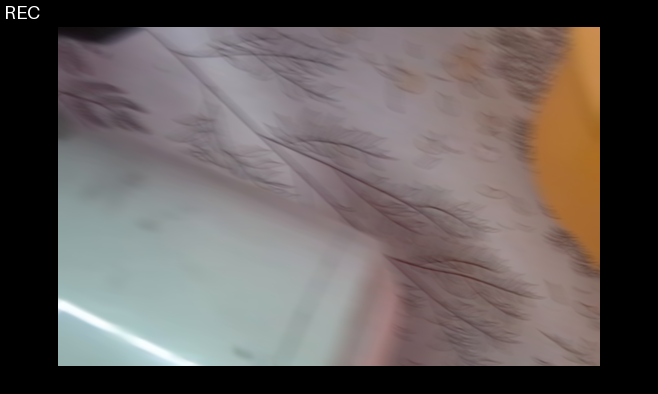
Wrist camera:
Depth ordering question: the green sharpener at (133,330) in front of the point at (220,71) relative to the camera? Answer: Yes
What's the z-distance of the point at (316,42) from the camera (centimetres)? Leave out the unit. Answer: 19.8
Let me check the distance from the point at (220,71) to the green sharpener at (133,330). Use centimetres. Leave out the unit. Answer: 12.9
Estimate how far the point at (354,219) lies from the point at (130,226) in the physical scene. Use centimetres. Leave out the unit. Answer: 9.7
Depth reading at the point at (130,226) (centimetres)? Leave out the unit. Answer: 8.5
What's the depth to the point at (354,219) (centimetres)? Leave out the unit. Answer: 17.3
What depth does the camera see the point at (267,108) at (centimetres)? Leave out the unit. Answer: 18.8
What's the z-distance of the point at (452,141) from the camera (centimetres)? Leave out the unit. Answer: 18.4
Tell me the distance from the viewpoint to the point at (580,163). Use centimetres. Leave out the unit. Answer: 12.6
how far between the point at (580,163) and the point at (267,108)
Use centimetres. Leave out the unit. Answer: 11.5
